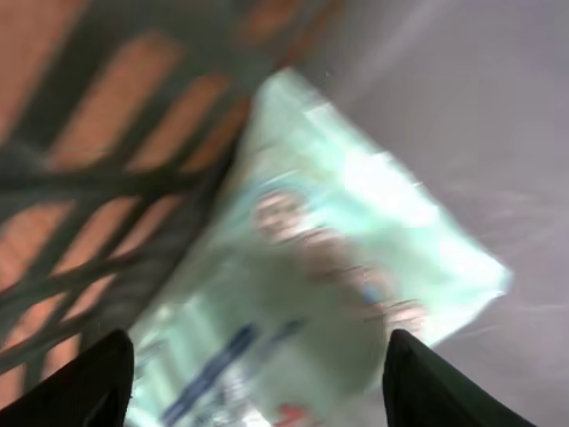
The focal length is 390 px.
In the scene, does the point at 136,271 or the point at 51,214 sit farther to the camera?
the point at 136,271

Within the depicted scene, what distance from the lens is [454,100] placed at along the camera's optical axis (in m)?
0.118

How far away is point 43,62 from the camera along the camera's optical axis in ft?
0.149

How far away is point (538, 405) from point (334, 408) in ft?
0.215

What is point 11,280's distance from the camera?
7.3cm

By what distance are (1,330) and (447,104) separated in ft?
0.436

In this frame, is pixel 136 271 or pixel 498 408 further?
pixel 136 271

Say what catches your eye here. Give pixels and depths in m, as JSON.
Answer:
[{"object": "dark latticed basket", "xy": [12, 193], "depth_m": 0.057}]

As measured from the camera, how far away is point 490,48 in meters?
0.114

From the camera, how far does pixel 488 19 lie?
113 millimetres

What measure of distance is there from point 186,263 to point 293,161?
0.178ft

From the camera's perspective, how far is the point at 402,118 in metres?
0.121

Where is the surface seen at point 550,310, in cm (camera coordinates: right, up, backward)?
(8.1, -3.0, -12.4)

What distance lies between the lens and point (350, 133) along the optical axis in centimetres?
12.3

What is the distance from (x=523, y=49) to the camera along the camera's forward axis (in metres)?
0.113

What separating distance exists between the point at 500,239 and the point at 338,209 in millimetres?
49

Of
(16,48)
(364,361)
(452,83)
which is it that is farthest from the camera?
(364,361)

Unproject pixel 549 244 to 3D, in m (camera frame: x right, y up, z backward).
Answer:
(0.079, -0.009, -0.121)
